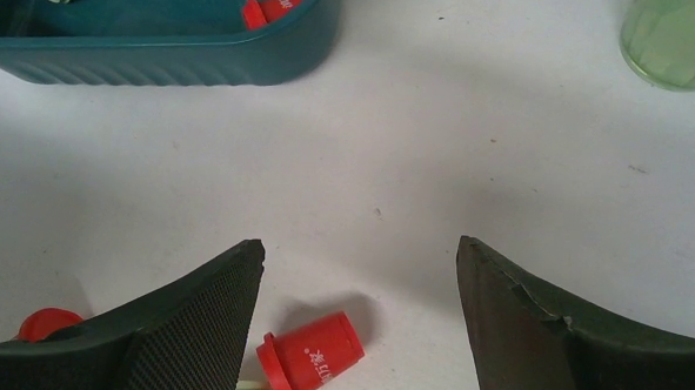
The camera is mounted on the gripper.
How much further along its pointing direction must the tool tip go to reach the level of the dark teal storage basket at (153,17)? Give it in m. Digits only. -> 0.201
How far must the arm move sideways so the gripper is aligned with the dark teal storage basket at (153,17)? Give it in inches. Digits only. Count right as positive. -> -5.1
